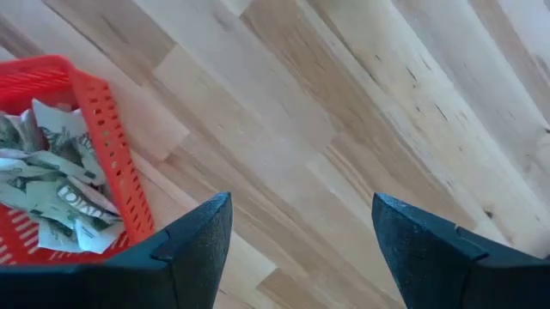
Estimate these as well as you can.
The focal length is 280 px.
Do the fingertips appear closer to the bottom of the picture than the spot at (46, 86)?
Yes.
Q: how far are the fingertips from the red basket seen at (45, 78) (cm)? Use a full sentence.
Measured from the fingertips, the red basket seen at (45, 78) is 18.1cm away.
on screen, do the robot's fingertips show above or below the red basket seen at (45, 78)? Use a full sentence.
The robot's fingertips appear below the red basket seen at (45, 78) in the image.
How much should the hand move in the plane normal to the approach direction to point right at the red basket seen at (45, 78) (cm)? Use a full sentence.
The alignment correction needed for the red basket seen at (45, 78) in the gripper frame is 15.6cm left and 4.0cm up.
